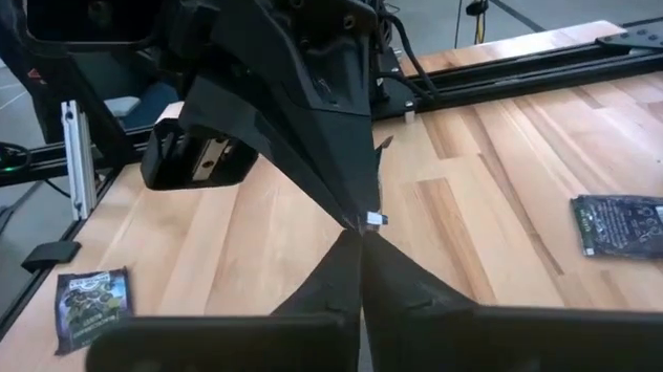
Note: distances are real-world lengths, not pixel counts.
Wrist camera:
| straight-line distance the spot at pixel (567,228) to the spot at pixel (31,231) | 590 millimeters. |
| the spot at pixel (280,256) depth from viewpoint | 314 millimeters. |
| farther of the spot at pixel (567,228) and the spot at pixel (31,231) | The spot at pixel (31,231). |
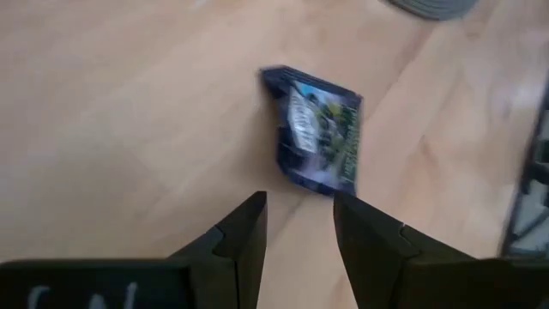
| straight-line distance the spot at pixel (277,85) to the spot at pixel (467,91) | 224 millimeters. |
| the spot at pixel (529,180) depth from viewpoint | 292 millimeters. |
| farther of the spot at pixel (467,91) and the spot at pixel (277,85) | The spot at pixel (467,91). |
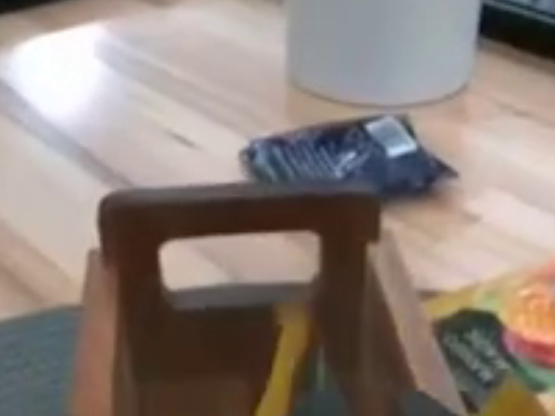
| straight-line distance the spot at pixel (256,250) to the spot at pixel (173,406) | 99 millimeters. |
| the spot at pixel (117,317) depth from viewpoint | 209 millimeters. |
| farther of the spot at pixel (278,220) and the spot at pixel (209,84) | The spot at pixel (209,84). |
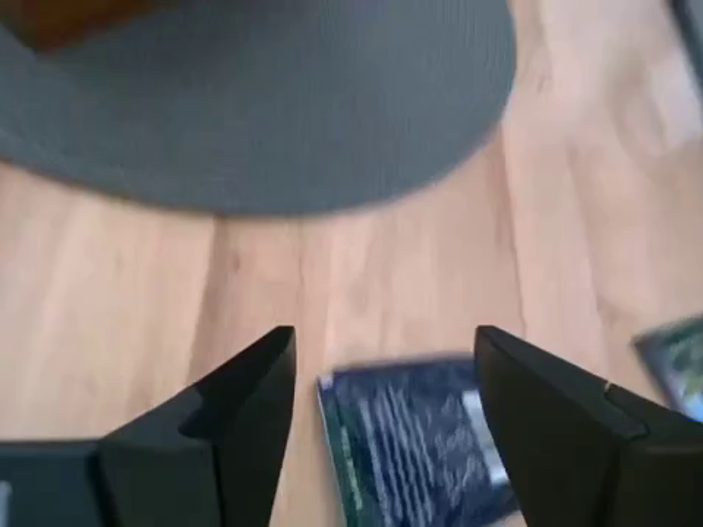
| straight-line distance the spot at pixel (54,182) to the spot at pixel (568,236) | 237 millimeters. |
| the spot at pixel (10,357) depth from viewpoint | 138 millimeters. |
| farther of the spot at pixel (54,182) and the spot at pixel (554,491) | The spot at pixel (54,182). |
